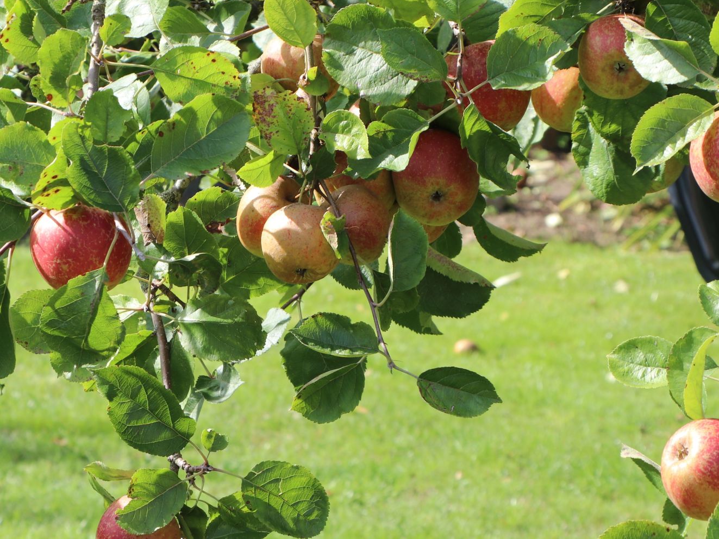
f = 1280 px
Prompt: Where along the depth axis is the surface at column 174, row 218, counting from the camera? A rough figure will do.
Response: about 89 centimeters

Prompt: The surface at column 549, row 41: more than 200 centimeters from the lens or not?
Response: no

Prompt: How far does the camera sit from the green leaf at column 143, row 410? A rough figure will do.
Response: about 85 centimeters

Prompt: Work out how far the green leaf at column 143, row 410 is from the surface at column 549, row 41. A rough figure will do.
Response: about 37 centimeters

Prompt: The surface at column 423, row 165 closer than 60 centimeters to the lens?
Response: no

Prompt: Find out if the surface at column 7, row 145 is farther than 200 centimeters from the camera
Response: no

